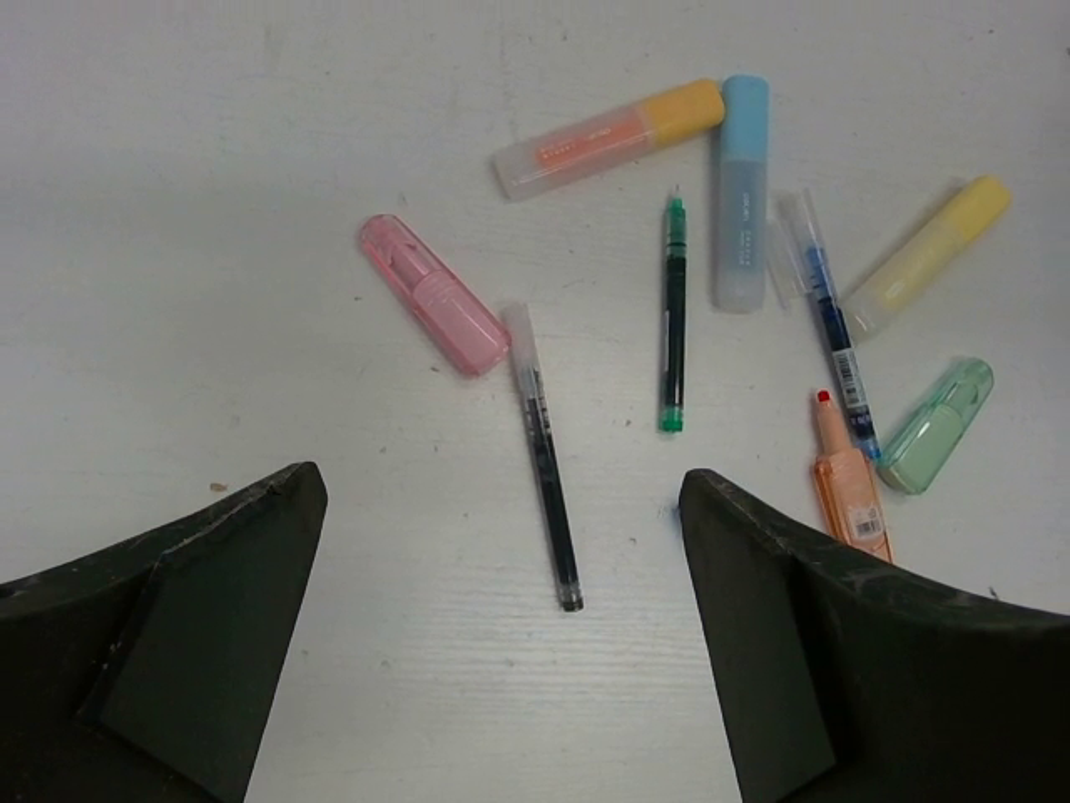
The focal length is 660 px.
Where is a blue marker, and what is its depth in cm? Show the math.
Pixel: (796, 208)
Edge pixels: (793, 195), (869, 456)
Span in pixels = sqrt((869 - 793)^2 + (456 - 195)^2) = 272 px
True span: about 14.1 cm
Depth = focal length * true span / span in pixels = 660 * 14.1 / 272 = 34.2 cm
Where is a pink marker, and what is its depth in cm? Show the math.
Pixel: (470, 335)
Edge pixels: (363, 224), (496, 364)
Span in pixels = sqrt((496 - 363)^2 + (364 - 224)^2) = 193 px
True span: about 8.7 cm
Depth = focal length * true span / span in pixels = 660 * 8.7 / 193 = 29.8 cm
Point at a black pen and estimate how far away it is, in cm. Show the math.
Pixel: (525, 358)
Edge pixels: (513, 305), (575, 609)
Span in pixels = sqrt((575 - 513)^2 + (609 - 305)^2) = 310 px
True span: about 14.2 cm
Depth = focal length * true span / span in pixels = 660 * 14.2 / 310 = 30.2 cm
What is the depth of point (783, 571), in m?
0.09
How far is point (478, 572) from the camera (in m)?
0.30
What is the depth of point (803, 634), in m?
0.08
